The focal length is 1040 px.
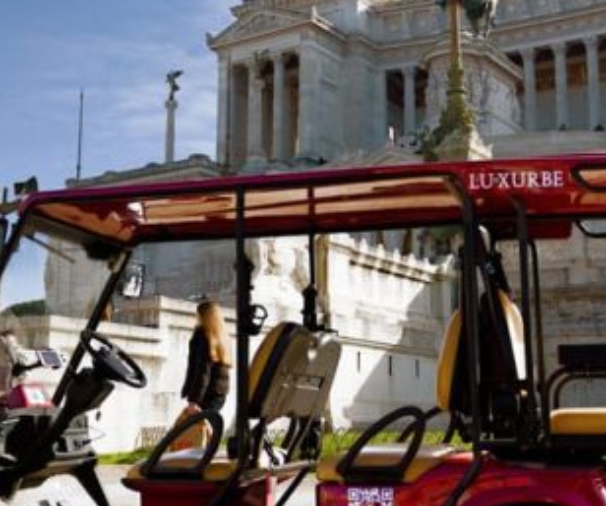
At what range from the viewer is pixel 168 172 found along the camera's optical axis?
6331 cm

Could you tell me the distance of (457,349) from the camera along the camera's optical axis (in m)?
5.20

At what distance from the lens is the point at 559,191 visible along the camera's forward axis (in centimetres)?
540

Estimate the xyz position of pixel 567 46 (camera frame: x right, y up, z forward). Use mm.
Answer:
(19409, 15155, 76037)

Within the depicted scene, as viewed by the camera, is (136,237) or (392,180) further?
(136,237)

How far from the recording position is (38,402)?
5763mm

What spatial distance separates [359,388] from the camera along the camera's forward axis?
22.4 meters

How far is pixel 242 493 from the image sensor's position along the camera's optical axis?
5434 mm

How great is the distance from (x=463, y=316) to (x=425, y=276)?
21984 mm

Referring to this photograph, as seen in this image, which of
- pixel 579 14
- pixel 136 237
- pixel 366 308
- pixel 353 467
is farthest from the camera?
pixel 579 14

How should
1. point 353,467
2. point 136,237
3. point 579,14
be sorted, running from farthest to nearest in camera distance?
1. point 579,14
2. point 136,237
3. point 353,467

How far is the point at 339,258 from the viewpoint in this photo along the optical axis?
2316cm

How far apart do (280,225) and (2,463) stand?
2.13 m

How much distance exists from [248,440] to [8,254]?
5.34 feet

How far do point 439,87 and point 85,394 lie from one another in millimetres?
43648

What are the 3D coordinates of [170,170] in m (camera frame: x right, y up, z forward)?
(-8.12, 5.07, 63.68)

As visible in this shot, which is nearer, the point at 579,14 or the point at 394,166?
the point at 394,166

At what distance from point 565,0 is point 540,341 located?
251 ft

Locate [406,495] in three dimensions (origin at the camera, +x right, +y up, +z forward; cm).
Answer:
(48, -111, 487)

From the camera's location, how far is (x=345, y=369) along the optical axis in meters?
22.0

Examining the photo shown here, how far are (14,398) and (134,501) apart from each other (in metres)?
4.76

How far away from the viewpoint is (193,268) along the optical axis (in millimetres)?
31383

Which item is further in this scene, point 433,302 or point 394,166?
point 433,302
